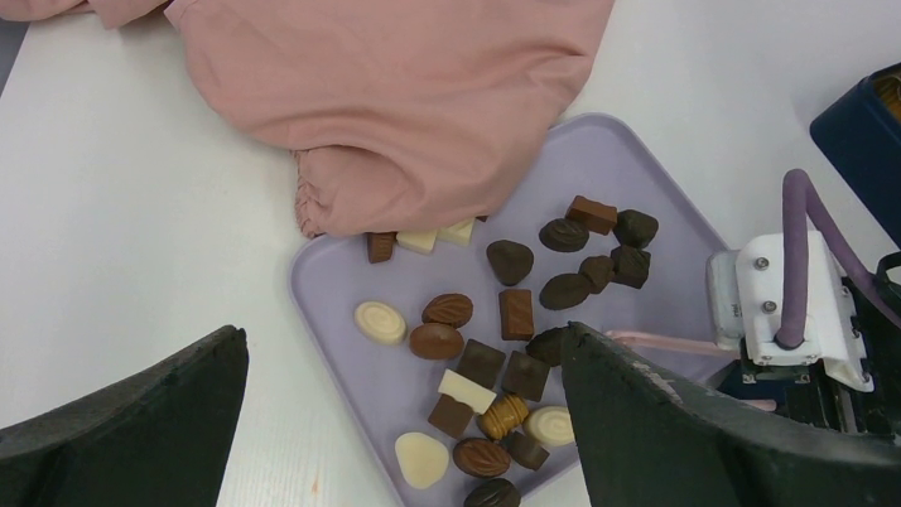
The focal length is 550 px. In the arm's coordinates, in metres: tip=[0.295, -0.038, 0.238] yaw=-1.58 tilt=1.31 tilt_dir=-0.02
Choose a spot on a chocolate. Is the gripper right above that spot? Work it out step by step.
Chocolate: pixel (515, 314)
Going straight down, the gripper lands at: (388, 438)
Gap right in the picture ~ 0.087 m
Gap up in the picture ~ 0.081 m
Picture right, in the arm's axes = (cos(yaw), sin(yaw)) = (cos(-1.58), sin(-1.58)) = (-0.009, -1.000)
Picture up, in the arm's axes = (-sin(yaw), cos(yaw)) = (1.000, -0.009)
Move = gap right * picture right + gap up * picture up = 0.087 * (-0.009, -1.000) + 0.081 * (1.000, -0.009) = (0.080, -0.088) m
New position = tip + move = (0.295, -0.038) + (0.080, -0.088) = (0.375, -0.126) m
Length of the move = sqrt(0.080**2 + (-0.088)**2) = 0.119 m
Lined up (within 0.02 m)? 0.119 >= 0.02, so no
